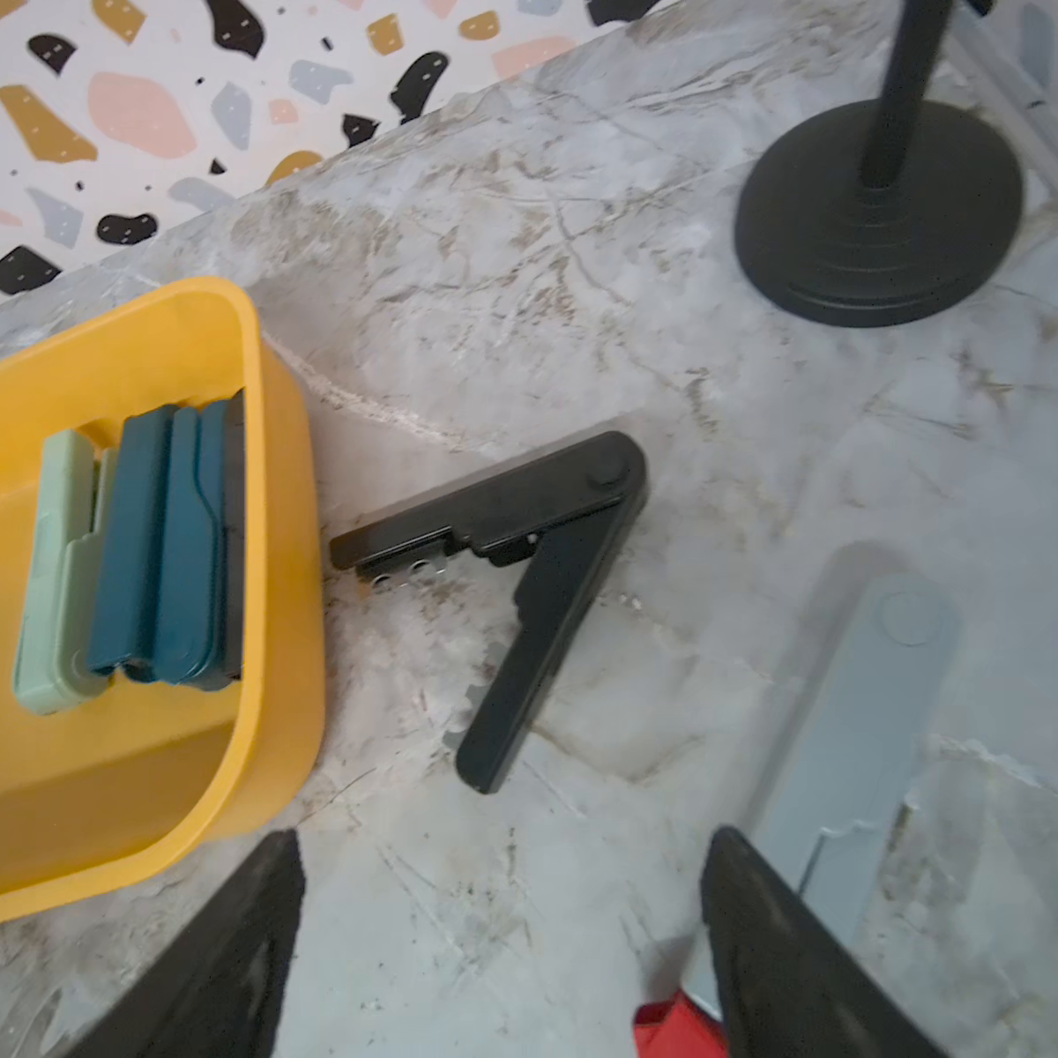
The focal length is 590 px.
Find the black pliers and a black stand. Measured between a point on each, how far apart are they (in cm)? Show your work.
Black pliers: at (540, 572), depth ≈ 23.7 cm
Black stand: at (879, 210), depth ≈ 25.5 cm
Gap across the image ≈ 20.6 cm
Depth gap = 25.5 - 23.7 = 1.8 cm
Straight-line distance = √(gap across the image² + depth gap²) = √(20.6² + 1.8²) = 20.7 cm
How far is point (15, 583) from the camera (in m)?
0.347
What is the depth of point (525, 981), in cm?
20.8
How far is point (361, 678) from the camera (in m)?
0.268
